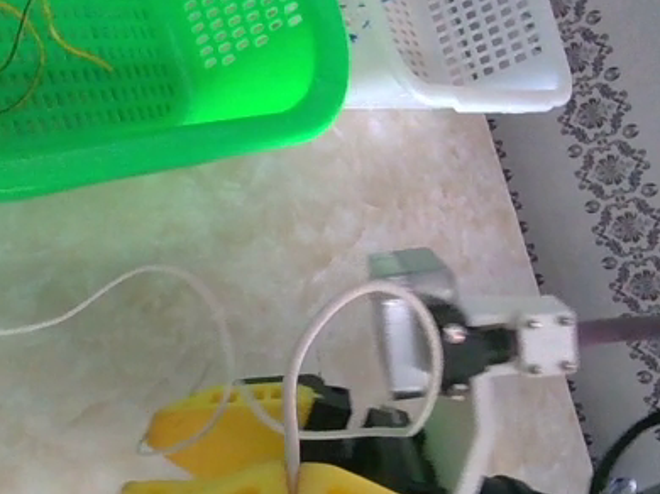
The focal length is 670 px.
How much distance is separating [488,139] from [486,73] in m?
0.09

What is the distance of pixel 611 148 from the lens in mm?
677

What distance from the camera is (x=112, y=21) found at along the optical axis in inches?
14.25

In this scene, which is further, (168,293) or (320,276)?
(320,276)

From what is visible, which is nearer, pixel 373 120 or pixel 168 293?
pixel 168 293

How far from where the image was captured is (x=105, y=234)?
0.33 metres

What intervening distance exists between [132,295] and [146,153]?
0.11 metres

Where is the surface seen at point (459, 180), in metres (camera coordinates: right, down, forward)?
(0.114, -0.059, 0.602)

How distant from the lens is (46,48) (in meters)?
0.33

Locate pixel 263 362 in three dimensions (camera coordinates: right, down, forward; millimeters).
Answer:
(-39, 68, 387)

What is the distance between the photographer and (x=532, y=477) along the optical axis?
56.7 centimetres

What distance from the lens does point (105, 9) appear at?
1.181 feet

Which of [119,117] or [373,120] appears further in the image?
[373,120]

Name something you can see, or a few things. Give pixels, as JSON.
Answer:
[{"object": "cream-white cable", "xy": [149, 269]}]

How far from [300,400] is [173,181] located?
0.565 ft

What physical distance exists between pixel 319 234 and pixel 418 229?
11.7cm

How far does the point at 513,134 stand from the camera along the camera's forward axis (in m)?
0.74

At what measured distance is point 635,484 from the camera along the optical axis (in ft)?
2.21
